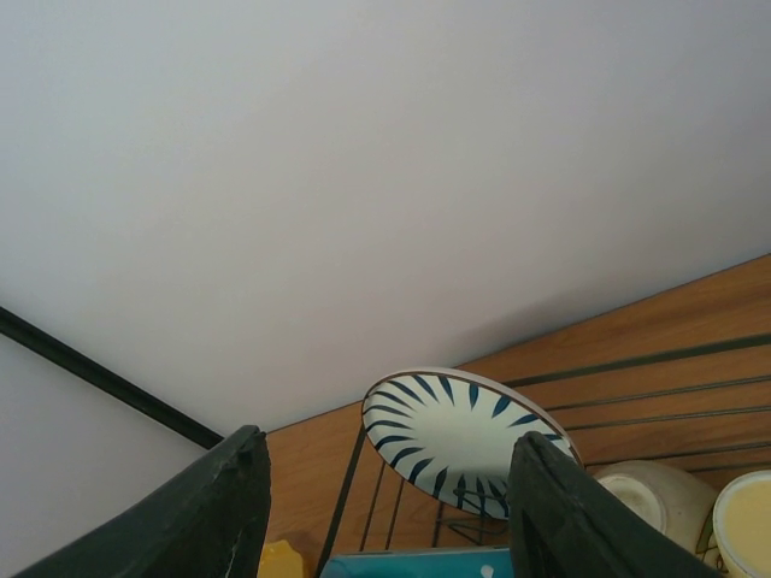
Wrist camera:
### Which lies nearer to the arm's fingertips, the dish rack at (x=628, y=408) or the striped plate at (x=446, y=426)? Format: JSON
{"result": "striped plate"}

